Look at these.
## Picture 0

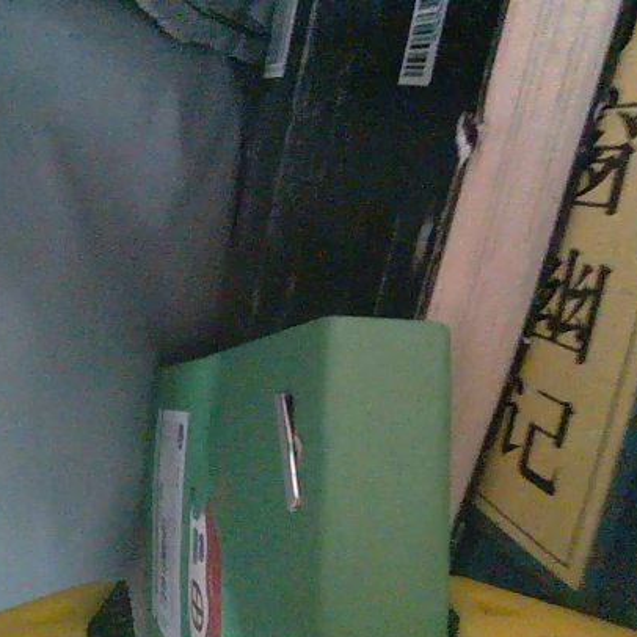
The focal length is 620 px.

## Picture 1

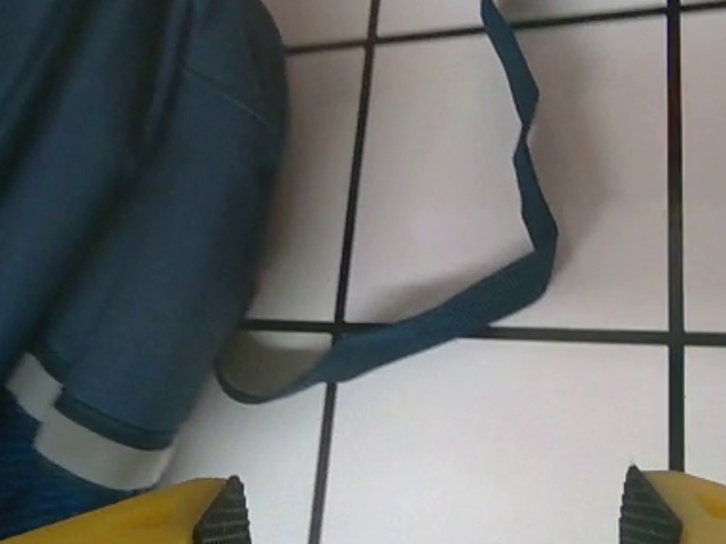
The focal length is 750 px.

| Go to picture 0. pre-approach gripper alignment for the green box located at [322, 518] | 1 cm right, 3 cm up |
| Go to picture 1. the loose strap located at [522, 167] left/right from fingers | 3 cm right |
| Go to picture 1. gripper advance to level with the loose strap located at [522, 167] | 14 cm |
